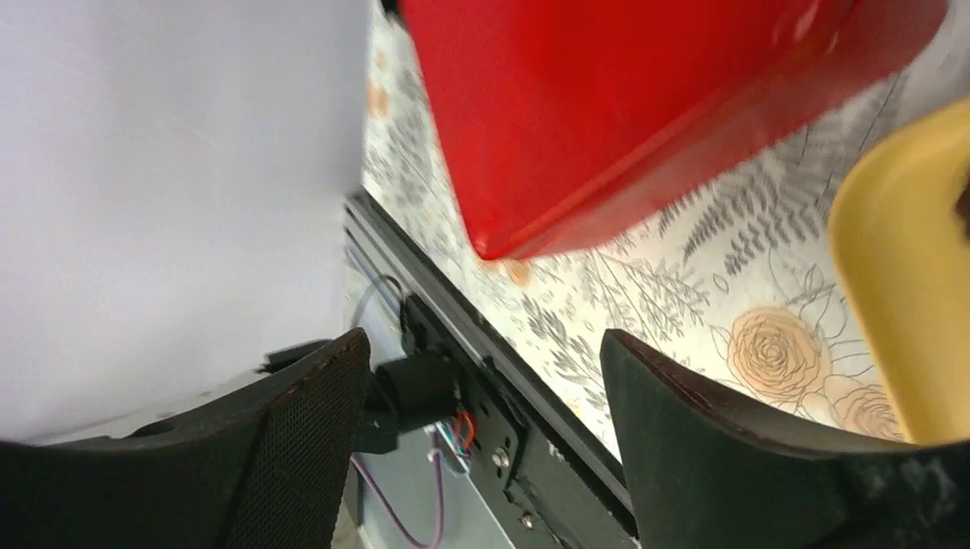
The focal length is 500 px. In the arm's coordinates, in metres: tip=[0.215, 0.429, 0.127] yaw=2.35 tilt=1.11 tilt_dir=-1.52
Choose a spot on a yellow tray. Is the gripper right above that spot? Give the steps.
Yellow tray: pixel (897, 240)
Going straight down, the gripper lands at: (725, 284)
Error right in the picture: about 0.059 m
Error up in the picture: about 0.027 m
Picture right, in the arm's axes = (cos(yaw), sin(yaw)) = (cos(2.35), sin(2.35)) = (-0.703, 0.711)
Picture up, in the arm's axes = (-sin(yaw), cos(yaw)) = (-0.711, -0.703)
Move = error right * picture right + error up * picture up = 0.059 * (-0.703, 0.711) + 0.027 * (-0.711, -0.703) = (-0.061, 0.023) m
Target = tip + move = (0.215, 0.429) + (-0.061, 0.023) = (0.154, 0.452) m
Length of the move = sqrt((-0.061)^2 + 0.023^2) = 0.065 m
Lined up (within 0.02 m)? 0.065 >= 0.02, so no
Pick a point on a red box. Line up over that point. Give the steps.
Red box: pixel (604, 100)
Going straight down, the gripper lands at: (725, 284)
Error right in the picture: about -0.007 m
Error up in the picture: about 0.073 m
Picture right, in the arm's axes = (cos(yaw), sin(yaw)) = (cos(2.35), sin(2.35)) = (-0.703, 0.711)
Picture up, in the arm's axes = (-sin(yaw), cos(yaw)) = (-0.711, -0.703)
Move = error right * picture right + error up * picture up = -0.007 * (-0.703, 0.711) + 0.073 * (-0.711, -0.703) = (-0.047, -0.056) m
Target = tip + move = (0.215, 0.429) + (-0.047, -0.056) = (0.168, 0.373) m
Length of the move = sqrt((-0.047)^2 + (-0.056)^2) = 0.073 m
Lined up before the move (within 0.02 m)? 0.073 >= 0.02, so no
